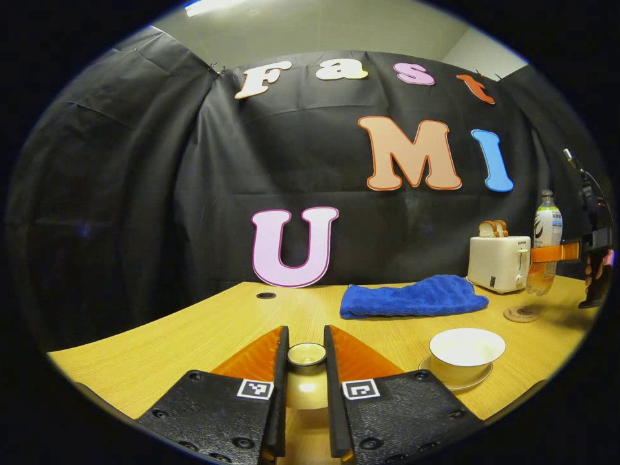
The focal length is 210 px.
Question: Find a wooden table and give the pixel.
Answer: (166, 349)

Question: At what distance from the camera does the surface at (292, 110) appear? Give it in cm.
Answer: 71.1 cm

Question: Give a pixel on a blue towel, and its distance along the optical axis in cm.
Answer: (411, 297), 39.5 cm

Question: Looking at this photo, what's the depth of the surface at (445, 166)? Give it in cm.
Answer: 61.7 cm

